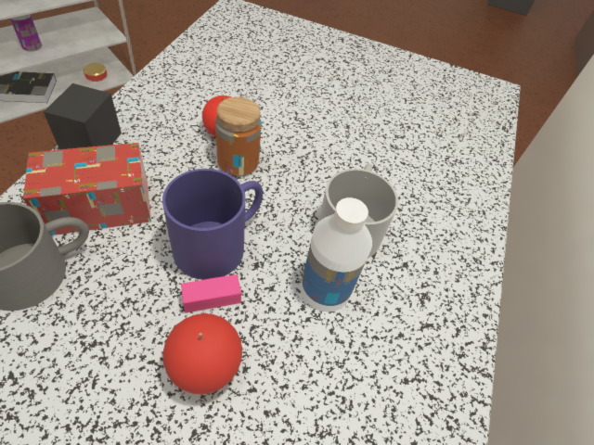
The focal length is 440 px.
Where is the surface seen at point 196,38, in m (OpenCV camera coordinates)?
(-0.188, -0.344, 0.821)

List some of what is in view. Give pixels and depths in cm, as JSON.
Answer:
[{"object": "jar", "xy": [238, 135], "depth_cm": 55.9}, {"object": "mug", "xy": [208, 209], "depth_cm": 54.4}, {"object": "bottle", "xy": [336, 256], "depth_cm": 42.5}]

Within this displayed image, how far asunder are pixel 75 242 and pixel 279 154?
0.30 metres

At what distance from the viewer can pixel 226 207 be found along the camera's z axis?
20.97 inches

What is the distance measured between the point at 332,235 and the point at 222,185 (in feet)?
0.51

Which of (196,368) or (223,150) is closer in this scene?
(196,368)

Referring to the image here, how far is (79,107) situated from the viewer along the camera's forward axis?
0.57m

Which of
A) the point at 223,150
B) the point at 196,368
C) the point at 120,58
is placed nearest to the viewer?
the point at 196,368

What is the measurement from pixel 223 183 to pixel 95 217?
0.16 meters

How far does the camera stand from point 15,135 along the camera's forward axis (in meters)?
1.56

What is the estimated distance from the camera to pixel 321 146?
679 mm

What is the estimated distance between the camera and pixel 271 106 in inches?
28.55

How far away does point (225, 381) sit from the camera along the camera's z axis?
1.344 feet

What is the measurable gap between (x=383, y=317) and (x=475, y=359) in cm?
11.0

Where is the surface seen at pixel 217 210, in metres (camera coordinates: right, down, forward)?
(-0.098, -0.014, 0.545)

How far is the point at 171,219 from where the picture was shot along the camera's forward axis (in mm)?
443

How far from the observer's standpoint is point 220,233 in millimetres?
451
